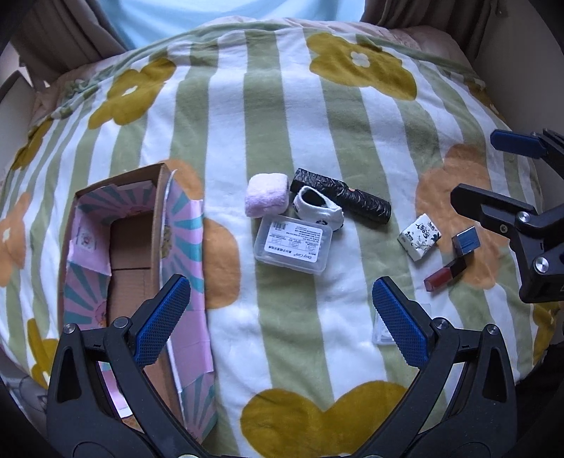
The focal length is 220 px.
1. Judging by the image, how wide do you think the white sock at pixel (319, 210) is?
Somewhere near 3.6 centimetres.
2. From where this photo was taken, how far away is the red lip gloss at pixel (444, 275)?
The red lip gloss at pixel (444, 275) sits about 24.1 centimetres away.
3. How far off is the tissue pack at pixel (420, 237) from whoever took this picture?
It's about 25.9 centimetres away.
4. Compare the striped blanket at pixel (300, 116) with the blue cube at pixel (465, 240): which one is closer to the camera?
The blue cube sits closer.
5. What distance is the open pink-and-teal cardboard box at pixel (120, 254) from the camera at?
It's about 25.8 centimetres away.
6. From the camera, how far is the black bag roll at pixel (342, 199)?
It's roughly 28.1 centimetres from the lens.
